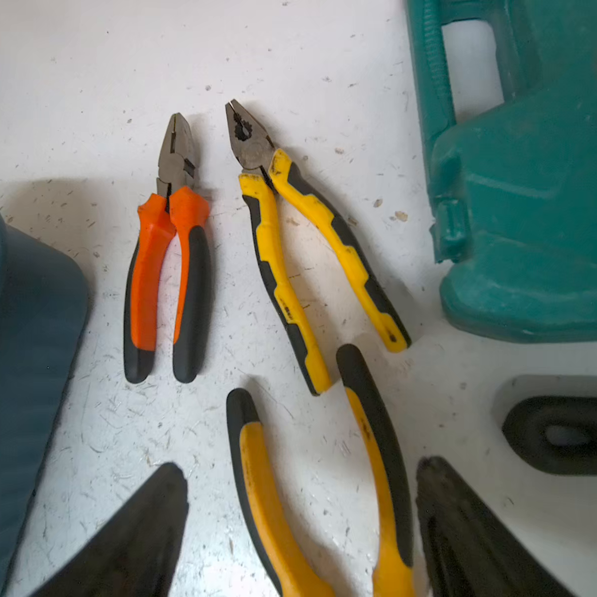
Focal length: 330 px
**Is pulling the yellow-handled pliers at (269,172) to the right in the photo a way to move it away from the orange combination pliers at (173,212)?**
yes

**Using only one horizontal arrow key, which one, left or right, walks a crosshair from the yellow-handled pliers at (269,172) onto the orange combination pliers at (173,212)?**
left

